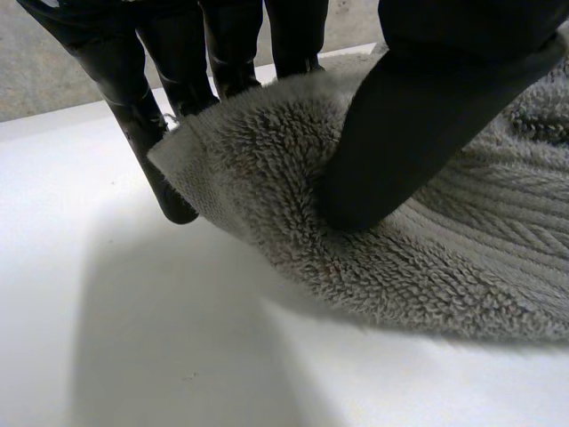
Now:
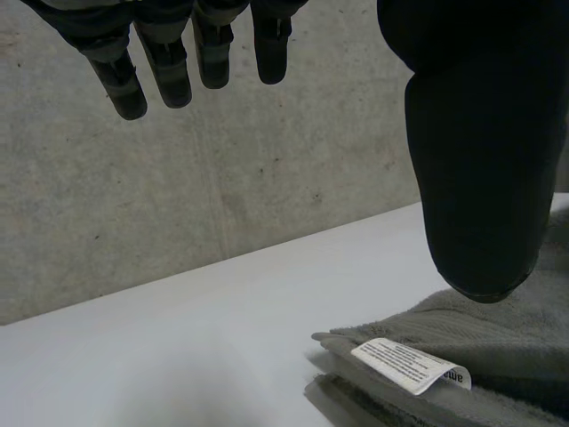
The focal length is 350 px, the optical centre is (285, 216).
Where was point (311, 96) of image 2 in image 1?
out of view
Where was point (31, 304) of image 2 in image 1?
[34, 100]
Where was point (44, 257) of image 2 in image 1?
[37, 43]
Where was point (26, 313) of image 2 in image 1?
[30, 109]
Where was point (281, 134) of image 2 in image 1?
out of view
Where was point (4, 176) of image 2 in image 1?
out of view
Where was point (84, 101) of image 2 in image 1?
out of view
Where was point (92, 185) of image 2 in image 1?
out of view
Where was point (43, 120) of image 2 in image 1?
out of view
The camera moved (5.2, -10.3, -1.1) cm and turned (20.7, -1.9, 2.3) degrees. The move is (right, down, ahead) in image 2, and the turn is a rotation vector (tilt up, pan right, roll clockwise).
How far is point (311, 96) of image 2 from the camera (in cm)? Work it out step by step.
In image 1: out of view, so can't triangulate
Estimated depth ~ 71.0 cm
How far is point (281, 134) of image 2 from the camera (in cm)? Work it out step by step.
In image 1: out of view, so can't triangulate
Estimated depth ~ 69.1 cm
